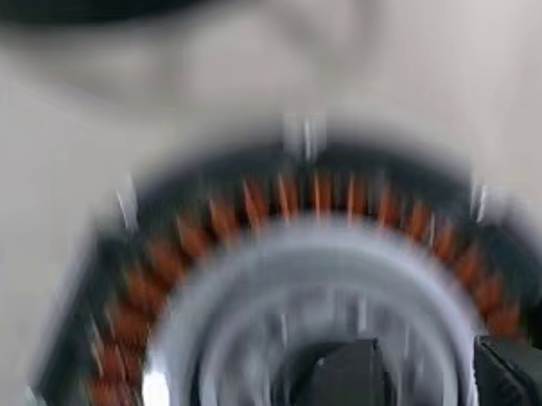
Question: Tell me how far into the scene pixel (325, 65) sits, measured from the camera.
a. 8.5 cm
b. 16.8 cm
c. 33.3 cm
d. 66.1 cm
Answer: b.

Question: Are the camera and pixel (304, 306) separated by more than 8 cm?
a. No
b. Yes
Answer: b.

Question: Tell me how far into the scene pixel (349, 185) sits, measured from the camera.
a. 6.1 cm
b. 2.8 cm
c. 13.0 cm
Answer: c.

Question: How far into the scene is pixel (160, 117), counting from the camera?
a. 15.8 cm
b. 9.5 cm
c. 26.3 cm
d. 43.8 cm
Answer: a.

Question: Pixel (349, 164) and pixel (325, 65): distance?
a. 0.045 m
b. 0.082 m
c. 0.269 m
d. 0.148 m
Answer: a.

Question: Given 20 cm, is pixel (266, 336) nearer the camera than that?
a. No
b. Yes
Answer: b.

